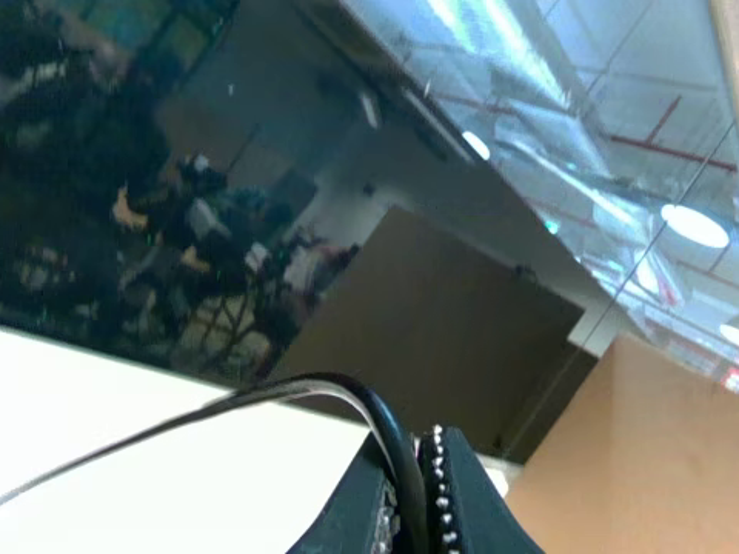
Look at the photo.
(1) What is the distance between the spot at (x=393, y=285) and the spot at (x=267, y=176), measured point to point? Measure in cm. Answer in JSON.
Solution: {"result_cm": 26.1}
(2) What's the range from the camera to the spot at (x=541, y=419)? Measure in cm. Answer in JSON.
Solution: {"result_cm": 108.3}
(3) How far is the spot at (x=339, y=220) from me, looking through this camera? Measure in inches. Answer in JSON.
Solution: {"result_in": 27.4}
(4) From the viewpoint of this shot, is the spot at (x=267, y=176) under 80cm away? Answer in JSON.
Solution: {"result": true}
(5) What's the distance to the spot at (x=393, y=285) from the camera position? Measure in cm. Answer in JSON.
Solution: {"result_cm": 77.8}
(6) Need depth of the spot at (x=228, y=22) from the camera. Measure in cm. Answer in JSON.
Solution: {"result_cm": 55.0}
